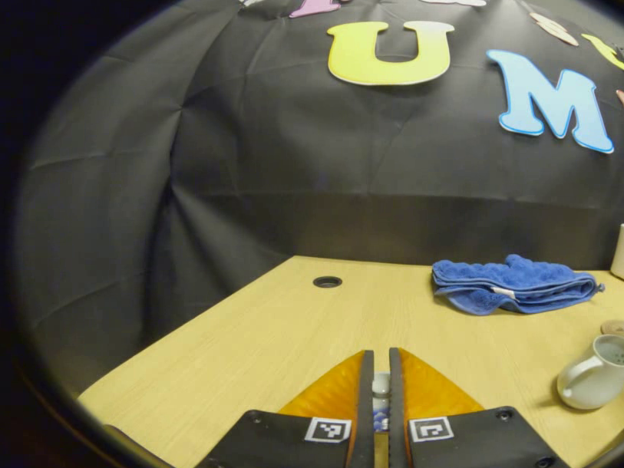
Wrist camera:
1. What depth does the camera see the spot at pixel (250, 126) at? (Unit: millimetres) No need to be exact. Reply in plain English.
Somewhere near 567 mm.
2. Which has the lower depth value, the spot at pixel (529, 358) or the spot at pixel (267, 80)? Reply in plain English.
The spot at pixel (529, 358) is the nearer one.
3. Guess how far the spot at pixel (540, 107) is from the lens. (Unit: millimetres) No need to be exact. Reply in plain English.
I'd estimate 318 mm.
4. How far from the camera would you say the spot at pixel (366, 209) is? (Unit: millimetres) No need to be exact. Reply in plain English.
It's roughly 548 mm from the lens.
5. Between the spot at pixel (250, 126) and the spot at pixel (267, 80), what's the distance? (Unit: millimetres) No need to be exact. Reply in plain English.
Straight line: 155 mm.
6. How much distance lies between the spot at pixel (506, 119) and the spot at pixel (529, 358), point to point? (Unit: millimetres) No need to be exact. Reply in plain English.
562 mm or so.
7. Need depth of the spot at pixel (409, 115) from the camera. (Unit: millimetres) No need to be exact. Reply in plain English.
Estimated at 464 mm.
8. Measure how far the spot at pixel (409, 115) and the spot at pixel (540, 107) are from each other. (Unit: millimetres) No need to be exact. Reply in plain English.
Straight line: 349 mm.
